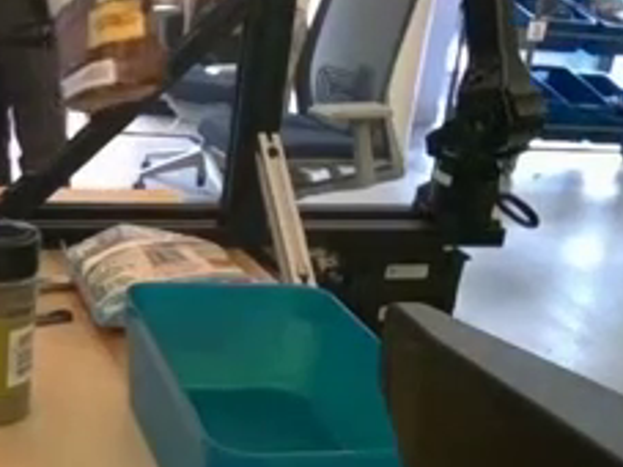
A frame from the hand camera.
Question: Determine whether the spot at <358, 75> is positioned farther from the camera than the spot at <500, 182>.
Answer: yes

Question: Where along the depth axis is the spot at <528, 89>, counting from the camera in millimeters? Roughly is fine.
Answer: 872

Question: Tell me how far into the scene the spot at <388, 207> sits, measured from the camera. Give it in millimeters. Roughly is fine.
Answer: 950

